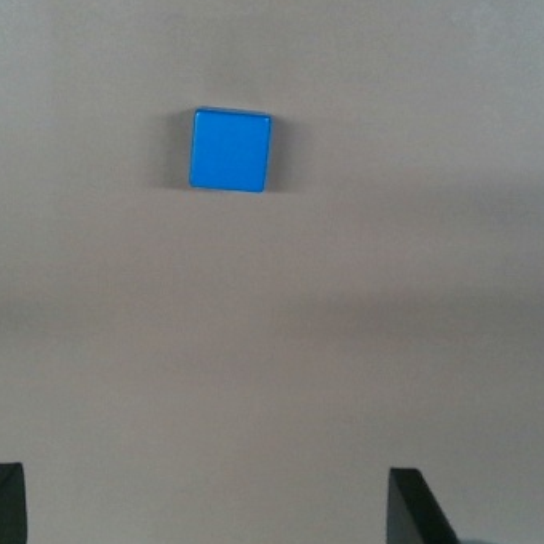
Q1. What's the blue block at [229, 140]'s width, in metres? No need to be exact.
A1. 0.05

Q2. distance camera the blue block at [229, 140]
Report lengths in metres. No need to be exact.
A2. 0.40

